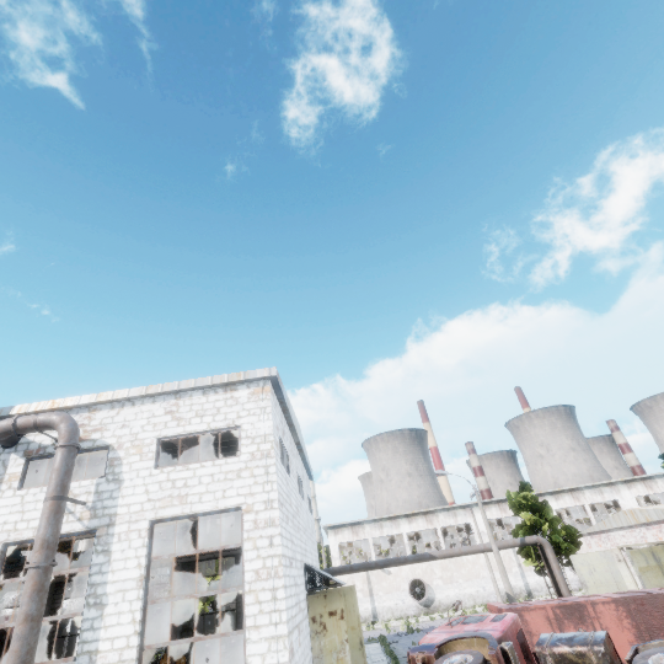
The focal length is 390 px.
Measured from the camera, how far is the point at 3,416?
1371cm

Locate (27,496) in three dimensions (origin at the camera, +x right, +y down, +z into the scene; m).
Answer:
(-9.91, 5.35, 12.56)

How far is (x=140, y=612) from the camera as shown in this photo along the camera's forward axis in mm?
11015

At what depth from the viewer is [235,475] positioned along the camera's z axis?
41.9ft

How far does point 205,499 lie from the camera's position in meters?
12.4

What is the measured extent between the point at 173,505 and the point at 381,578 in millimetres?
41985

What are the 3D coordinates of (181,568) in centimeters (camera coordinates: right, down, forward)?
(-1028, 1599, 2688)

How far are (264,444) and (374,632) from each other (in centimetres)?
3603

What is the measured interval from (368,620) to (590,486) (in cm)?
3097

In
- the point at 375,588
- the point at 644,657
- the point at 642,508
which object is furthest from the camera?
the point at 375,588

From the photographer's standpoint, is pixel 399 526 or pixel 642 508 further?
pixel 399 526

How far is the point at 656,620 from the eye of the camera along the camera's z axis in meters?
12.2

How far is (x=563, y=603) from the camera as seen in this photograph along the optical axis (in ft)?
43.7

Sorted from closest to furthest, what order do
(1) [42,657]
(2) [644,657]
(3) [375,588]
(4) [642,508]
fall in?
1. (2) [644,657]
2. (4) [642,508]
3. (1) [42,657]
4. (3) [375,588]

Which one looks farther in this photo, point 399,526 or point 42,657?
point 399,526

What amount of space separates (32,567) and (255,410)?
7185 mm

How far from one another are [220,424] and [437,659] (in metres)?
8.84

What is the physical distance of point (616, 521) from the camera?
2514 centimetres

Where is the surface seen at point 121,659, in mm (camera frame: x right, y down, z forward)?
(-5572, 8594, 10489)

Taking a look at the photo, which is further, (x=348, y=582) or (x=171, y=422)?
(x=348, y=582)

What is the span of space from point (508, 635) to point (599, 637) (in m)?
2.85

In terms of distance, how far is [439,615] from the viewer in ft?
144

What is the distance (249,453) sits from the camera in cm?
1312
